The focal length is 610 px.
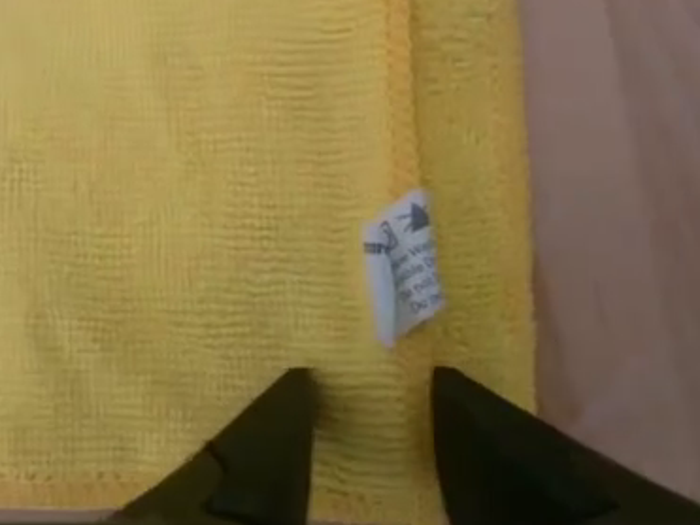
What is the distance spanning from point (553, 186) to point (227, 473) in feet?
0.27

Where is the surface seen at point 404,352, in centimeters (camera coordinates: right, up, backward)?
(1.0, -1.6, -11.1)

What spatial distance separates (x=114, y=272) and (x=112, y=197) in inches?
0.58

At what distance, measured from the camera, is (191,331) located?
0.11 metres

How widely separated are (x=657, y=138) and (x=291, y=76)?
70 millimetres

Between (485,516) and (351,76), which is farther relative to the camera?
(351,76)

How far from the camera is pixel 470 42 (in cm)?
12.0

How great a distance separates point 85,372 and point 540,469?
84mm

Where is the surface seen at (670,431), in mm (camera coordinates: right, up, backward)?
(57, -30, -110)

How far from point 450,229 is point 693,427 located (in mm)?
56

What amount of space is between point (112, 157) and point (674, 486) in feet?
0.40

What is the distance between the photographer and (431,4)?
12.1cm

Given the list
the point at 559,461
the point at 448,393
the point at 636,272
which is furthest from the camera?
the point at 636,272

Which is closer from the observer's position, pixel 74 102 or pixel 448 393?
pixel 448 393

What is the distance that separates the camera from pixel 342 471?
107 millimetres

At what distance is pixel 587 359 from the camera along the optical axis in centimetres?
11.2

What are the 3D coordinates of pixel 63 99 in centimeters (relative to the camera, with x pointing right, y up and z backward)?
(-5.7, 3.3, -12.0)

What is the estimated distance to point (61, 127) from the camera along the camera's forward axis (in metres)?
0.12

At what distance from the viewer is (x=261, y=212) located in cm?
11.6

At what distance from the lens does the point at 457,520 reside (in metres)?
0.09

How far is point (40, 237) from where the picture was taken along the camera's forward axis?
116mm

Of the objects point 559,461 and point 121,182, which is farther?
point 121,182

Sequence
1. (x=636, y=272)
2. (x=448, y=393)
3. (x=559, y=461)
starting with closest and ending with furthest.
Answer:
(x=559, y=461) → (x=448, y=393) → (x=636, y=272)
